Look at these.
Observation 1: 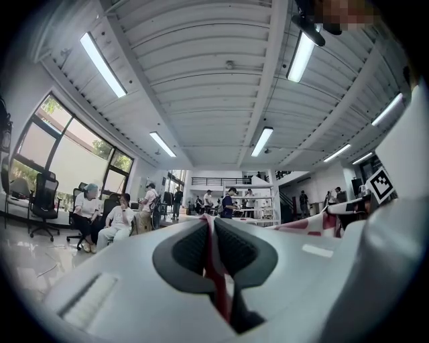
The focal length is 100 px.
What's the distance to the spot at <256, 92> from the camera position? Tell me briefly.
Looks like 4.7 feet.
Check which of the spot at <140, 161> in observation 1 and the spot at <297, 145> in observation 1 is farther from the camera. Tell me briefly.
Farther: the spot at <140, 161> in observation 1
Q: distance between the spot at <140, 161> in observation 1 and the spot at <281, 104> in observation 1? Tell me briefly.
Roughly 15.8 feet in a straight line.
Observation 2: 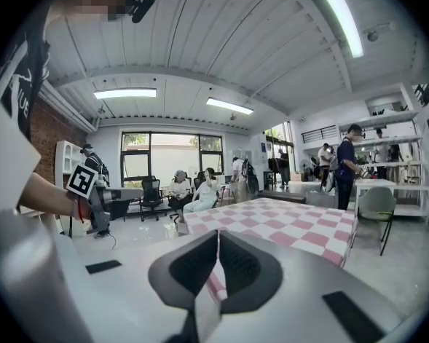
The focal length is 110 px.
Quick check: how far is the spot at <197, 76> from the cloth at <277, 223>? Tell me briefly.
Roughly 7.9 feet.
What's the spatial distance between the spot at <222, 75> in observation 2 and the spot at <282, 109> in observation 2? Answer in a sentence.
I get 6.7 feet.
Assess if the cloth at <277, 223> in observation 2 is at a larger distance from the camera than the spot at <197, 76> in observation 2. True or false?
False.
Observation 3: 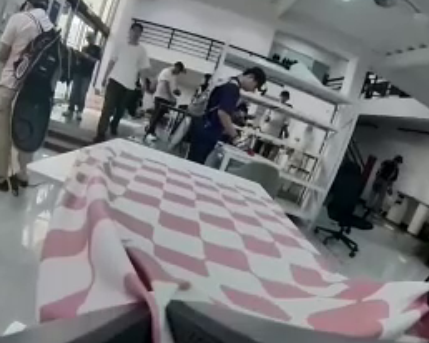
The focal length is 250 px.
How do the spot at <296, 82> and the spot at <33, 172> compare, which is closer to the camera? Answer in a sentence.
The spot at <33, 172> is in front.
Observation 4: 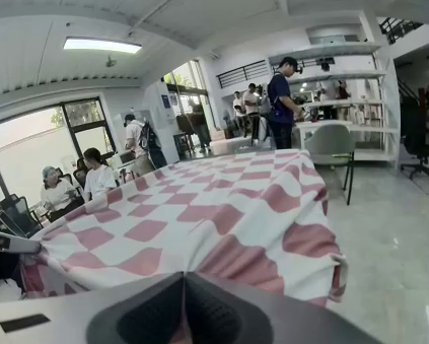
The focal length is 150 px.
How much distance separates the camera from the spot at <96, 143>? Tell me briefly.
Around 10.0 feet.
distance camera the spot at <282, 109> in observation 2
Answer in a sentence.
The spot at <282, 109> in observation 2 sits about 8.8 feet away.
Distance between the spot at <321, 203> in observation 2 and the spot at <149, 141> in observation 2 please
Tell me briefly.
Roughly 17.2 feet.
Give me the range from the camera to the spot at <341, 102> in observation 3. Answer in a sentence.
The camera is 11.7 feet from the spot at <341, 102> in observation 3.
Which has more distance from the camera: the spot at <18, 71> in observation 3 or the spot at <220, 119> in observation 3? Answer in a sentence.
My answer is the spot at <220, 119> in observation 3.
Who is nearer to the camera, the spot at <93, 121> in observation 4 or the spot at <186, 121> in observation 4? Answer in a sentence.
It's the spot at <93, 121> in observation 4.
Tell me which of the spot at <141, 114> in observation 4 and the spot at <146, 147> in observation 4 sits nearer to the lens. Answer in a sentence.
The closer one is the spot at <146, 147> in observation 4.
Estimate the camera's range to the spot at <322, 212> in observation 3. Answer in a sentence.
It's 12.7 feet away.
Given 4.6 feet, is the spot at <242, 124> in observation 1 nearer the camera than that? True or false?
False.
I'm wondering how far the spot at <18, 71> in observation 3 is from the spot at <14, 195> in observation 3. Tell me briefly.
Looks like 3.2 feet.
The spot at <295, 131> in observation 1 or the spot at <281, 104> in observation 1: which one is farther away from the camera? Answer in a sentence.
The spot at <295, 131> in observation 1 is the more distant one.
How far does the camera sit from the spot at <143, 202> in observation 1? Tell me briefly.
Somewhere near 7.4 feet.
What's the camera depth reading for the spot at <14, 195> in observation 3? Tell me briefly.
5.1 feet, roughly.
